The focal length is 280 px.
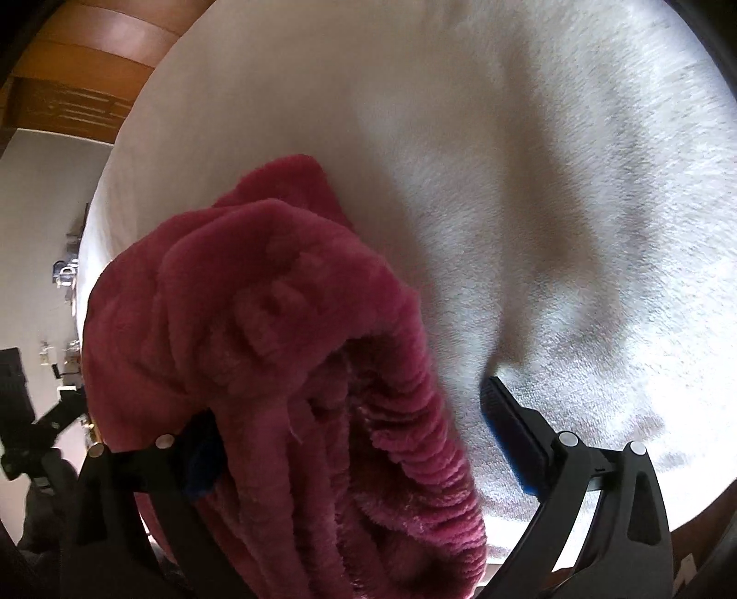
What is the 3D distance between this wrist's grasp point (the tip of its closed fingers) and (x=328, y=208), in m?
0.080

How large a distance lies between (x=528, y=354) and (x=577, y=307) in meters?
0.026

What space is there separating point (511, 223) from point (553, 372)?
59mm

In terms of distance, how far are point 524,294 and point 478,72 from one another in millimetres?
81

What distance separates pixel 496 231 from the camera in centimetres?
8.8

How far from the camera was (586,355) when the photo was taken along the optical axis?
0.270ft

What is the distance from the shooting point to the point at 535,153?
7.1 centimetres

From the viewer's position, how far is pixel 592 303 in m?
0.077

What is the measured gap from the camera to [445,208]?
0.095 meters

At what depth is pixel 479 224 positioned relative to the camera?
9.0 centimetres

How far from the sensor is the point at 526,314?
3.56 inches

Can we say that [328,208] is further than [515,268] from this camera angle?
Yes

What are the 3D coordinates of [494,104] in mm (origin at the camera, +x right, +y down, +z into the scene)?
(44, -68, 72)

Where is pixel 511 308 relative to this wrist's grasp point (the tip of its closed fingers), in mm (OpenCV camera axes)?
(52, -35, -36)

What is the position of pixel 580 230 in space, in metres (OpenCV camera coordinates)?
(0.072, -0.025, 0.073)

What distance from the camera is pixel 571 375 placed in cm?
8.7

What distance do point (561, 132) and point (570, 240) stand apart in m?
0.037

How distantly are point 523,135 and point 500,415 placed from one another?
0.320 ft

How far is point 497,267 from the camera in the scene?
92 millimetres

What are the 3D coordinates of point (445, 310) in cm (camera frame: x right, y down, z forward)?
(3.1, 0.2, 10.6)
